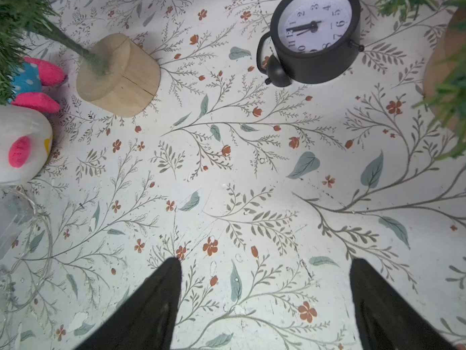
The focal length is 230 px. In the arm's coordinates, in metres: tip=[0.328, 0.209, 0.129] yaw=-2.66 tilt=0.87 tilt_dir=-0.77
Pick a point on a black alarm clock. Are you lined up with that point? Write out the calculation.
Black alarm clock: pixel (314, 31)
Spot straight below the gripper: (313, 252)
Gap right in the image ≈ 0.020 m
Gap up in the image ≈ 0.191 m
Image right, in the arm's axes = (cos(yaw), sin(yaw)) = (cos(-2.66), sin(-2.66)) = (-0.886, -0.463)
Image up, in the arm's axes = (-sin(yaw), cos(yaw)) = (0.463, -0.886)
Move = gap right × image right + gap up × image up = 0.020 × (-0.886, -0.463) + 0.191 × (0.463, -0.886) = (0.071, -0.178) m
New position = tip + move = (0.328, 0.209) + (0.071, -0.178) = (0.399, 0.031) m
Length of the move = √(0.071² + (-0.178)²) = 0.192 m
Lined up (within 0.02 m)? 0.192 ≥ 0.02, so no
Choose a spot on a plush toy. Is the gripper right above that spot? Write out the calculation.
Plush toy: pixel (3, 136)
Spot straight below the gripper: (313, 252)
Gap right in the image ≈ -0.397 m
Gap up in the image ≈ 0.126 m
Image right, in the arm's axes = (cos(yaw), sin(yaw)) = (cos(-2.66), sin(-2.66)) = (-0.886, -0.463)
Image up, in the arm's axes = (-sin(yaw), cos(yaw)) = (0.463, -0.886)
Move = gap right × image right + gap up × image up = -0.397 × (-0.886, -0.463) + 0.126 × (0.463, -0.886) = (0.410, 0.072) m
New position = tip + move = (0.328, 0.209) + (0.410, 0.072) = (0.738, 0.281) m
Length of the move = √(0.410² + 0.072²) = 0.416 m
Lined up (within 0.02 m)? 0.416 ≥ 0.02, so no
